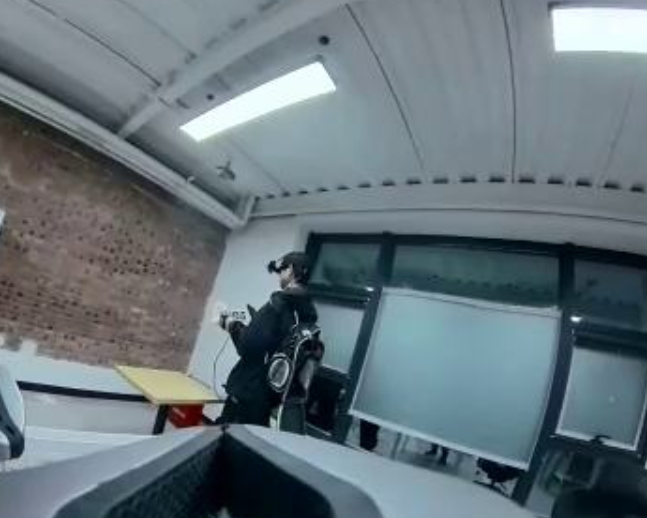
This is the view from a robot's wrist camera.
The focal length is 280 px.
Which one is farther, camera-wise: the surface at (x=246, y=166) or the surface at (x=417, y=445)?
the surface at (x=246, y=166)
The surface at (x=225, y=229): more than 2 metres from the lens or not?
yes
Would you say the surface at (x=205, y=175) is behind the surface at (x=10, y=104), depth-wise, from the camera's view?
yes
